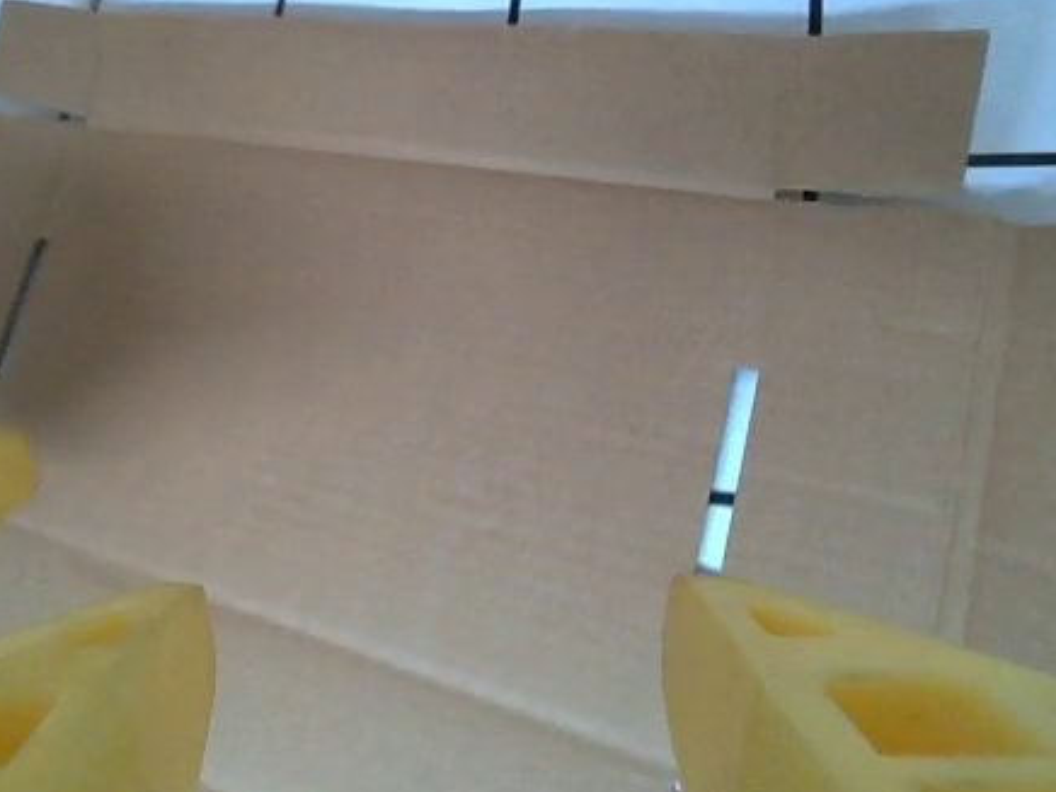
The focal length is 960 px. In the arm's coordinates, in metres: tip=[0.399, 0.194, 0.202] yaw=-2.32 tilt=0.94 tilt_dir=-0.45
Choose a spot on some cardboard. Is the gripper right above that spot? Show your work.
Cardboard: at (371, 364)
Where the gripper would land: (702, 667)
Offset right in the picture: about -0.094 m
Offset up in the picture: about 0.095 m
Picture right, in the arm's axes = (cos(yaw), sin(yaw)) = (cos(-2.32), sin(-2.32)) = (-0.681, -0.732)
Picture up, in the arm's axes = (-sin(yaw), cos(yaw)) = (0.732, -0.681)
Move = offset right * picture right + offset up * picture up = -0.094 * (-0.681, -0.732) + 0.095 * (0.732, -0.681) = (0.134, 0.004) m
New position = tip + move = (0.399, 0.194) + (0.134, 0.004) = (0.533, 0.198) m
Length of the move = sqrt(0.134^2 + 0.004^2) = 0.134 m
Lined up (within 0.02 m)? 0.134 >= 0.02, so no
